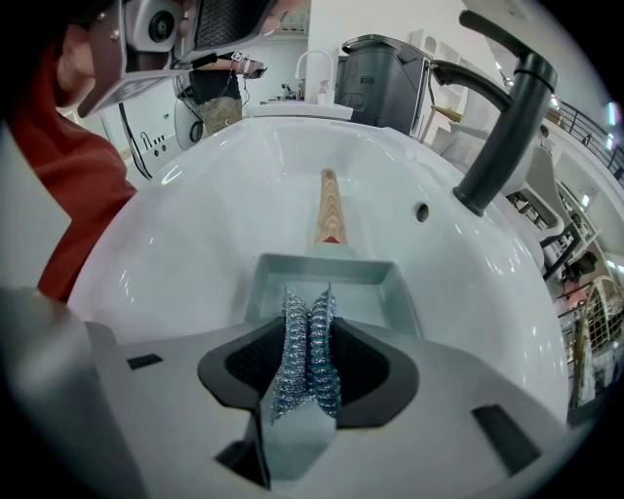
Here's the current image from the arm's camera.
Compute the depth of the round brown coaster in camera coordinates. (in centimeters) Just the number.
can't see any round brown coaster
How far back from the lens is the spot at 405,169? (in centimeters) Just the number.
15.8
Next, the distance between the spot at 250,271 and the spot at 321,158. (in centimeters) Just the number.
25.8
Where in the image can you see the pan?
331,282
